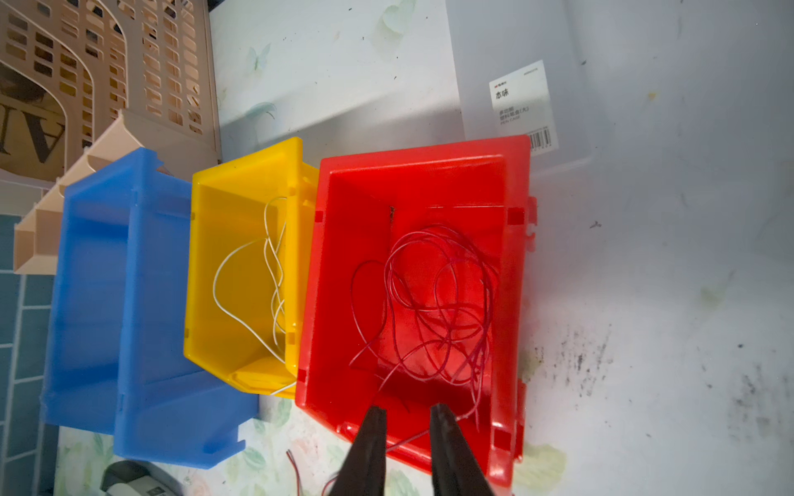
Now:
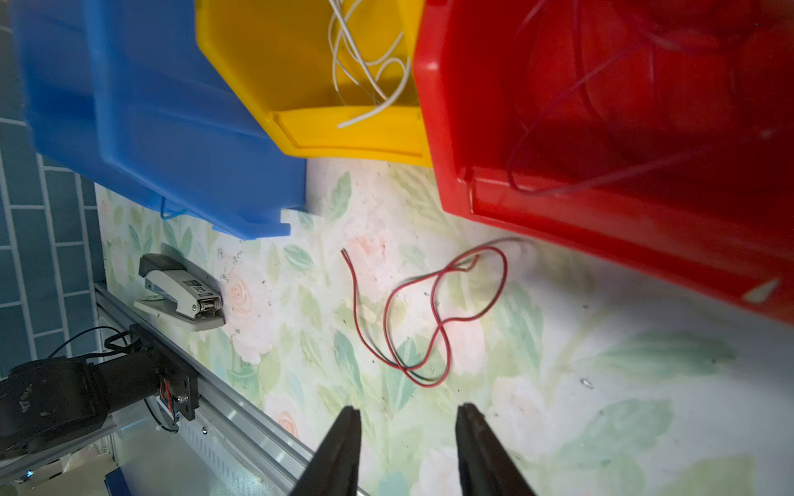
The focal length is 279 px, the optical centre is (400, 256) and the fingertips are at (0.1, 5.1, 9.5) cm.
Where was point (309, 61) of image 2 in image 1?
[248, 333]
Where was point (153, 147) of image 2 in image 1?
[149, 433]
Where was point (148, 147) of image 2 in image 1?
[146, 434]
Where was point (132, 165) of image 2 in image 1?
[136, 453]
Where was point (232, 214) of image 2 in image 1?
[198, 452]
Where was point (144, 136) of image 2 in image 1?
[144, 429]
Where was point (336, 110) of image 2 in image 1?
[271, 375]
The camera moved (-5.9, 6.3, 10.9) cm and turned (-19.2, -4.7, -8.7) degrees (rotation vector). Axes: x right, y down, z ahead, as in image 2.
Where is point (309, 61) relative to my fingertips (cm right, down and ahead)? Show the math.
In image 1: (248, 333)
Lens distortion: small, but non-square pixels can throw off triangulation
Depth ≈ 17.1 cm
Right of the camera ≈ -5.6 cm
Down from the camera ≈ -11.2 cm
Offset = (right, down, depth) − fingertips = (-5.6, -11.2, 17.1) − (0.1, 5.1, 9.5) = (-5.7, -16.3, 7.6) cm
If I closed now, would that point be between the fingertips? no
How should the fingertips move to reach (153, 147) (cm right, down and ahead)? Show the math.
In image 1: (149, 433)
Lens distortion: small, but non-square pixels can throw off triangulation
Depth ≈ 12.7 cm
Right of the camera ≈ -11.3 cm
Down from the camera ≈ -4.7 cm
Offset = (right, down, depth) − fingertips = (-11.3, -4.7, 12.7) − (0.1, 5.1, 9.5) = (-11.4, -9.8, 3.2) cm
If I closed now, would that point be between the fingertips? no
